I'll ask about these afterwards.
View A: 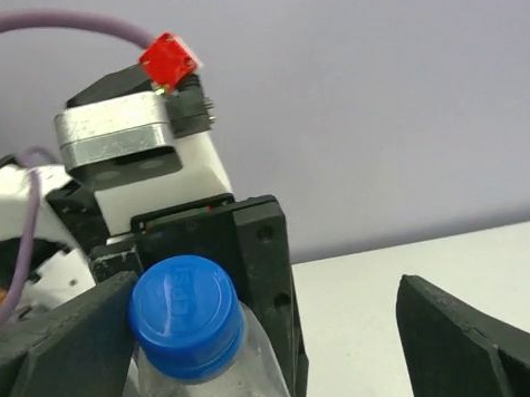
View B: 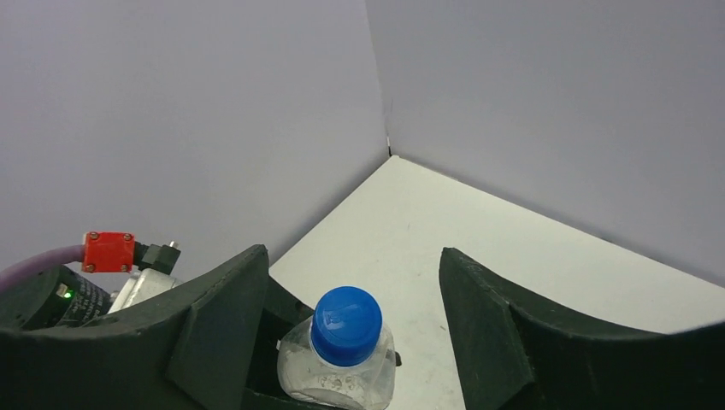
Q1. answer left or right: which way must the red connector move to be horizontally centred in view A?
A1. right

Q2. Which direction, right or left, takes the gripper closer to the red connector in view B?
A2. left

